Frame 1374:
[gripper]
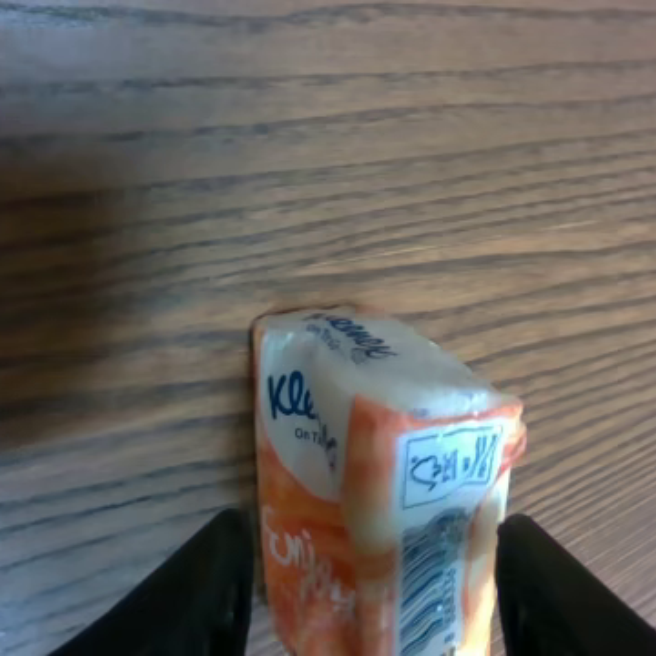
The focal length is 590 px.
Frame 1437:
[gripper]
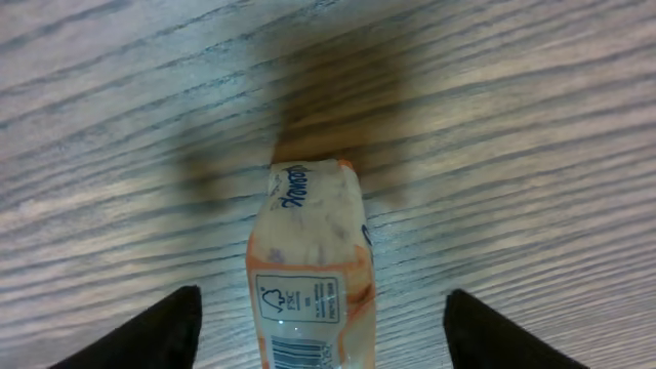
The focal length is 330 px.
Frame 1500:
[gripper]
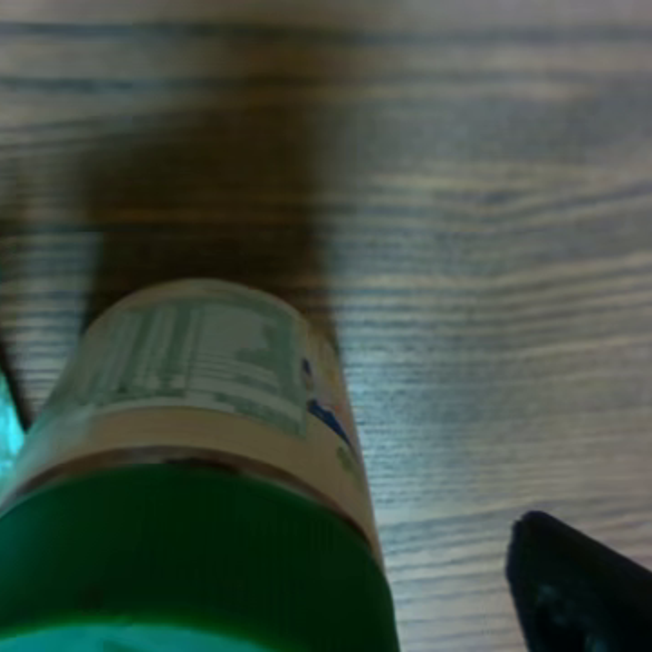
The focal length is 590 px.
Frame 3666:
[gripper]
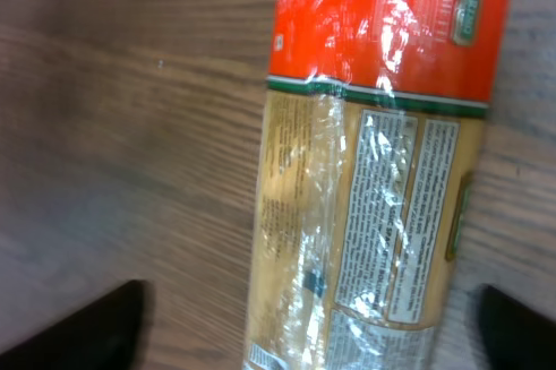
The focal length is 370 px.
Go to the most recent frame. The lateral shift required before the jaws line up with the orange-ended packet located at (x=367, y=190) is 1.9 centimetres right.
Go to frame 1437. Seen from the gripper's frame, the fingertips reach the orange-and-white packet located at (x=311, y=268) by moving 0.2 centimetres left, 2.5 centimetres up and 1.5 centimetres back.
